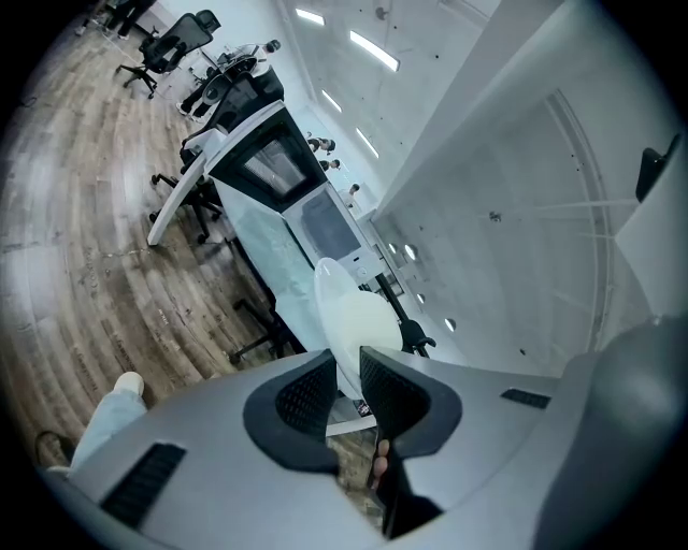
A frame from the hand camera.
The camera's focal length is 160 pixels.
Taking depth into account, what's the distance between the point at (305, 179) and the point at (220, 276)?

roughly 99.3 cm

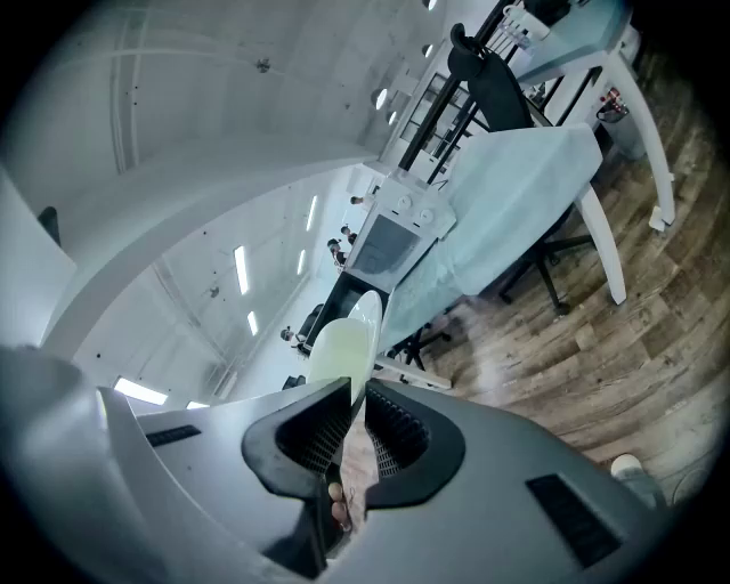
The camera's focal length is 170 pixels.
Taking depth into account, what's the distance between the boxy white appliance seen at (394, 243) and the point at (219, 264)?

roughly 386.1 cm

